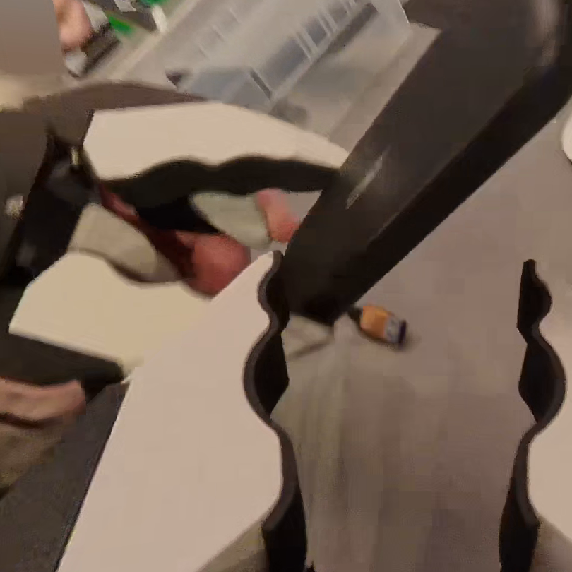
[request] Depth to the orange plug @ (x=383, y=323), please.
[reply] 10.7 in
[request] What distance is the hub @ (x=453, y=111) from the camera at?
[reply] 4.2 in
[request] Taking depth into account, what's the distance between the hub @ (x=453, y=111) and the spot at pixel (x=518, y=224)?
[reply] 7.0 in
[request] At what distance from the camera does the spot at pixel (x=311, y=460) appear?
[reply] 10.4 in
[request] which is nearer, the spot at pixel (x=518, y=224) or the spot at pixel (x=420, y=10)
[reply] the spot at pixel (x=518, y=224)
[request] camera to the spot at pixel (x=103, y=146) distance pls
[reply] 7.8 in
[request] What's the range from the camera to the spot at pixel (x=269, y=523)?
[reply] 2.8 in
